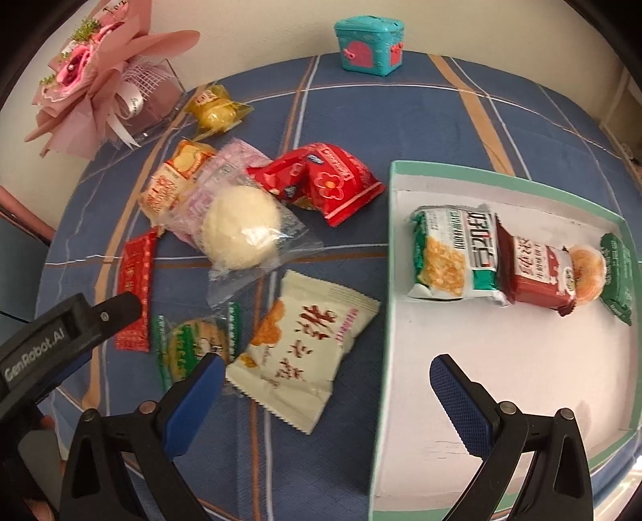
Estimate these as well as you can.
range to the surface at (214, 303) (mm)	153
the cream packet at (305, 345) distance from viewpoint (mm)	136
range to the white tray at (428, 347) (mm)	139
camera-nearest of the blue striped cloth at (401, 120) and the green-and-white packet at (453, 257)	green-and-white packet
measured depth of the surface at (416, 251) (mm)	142
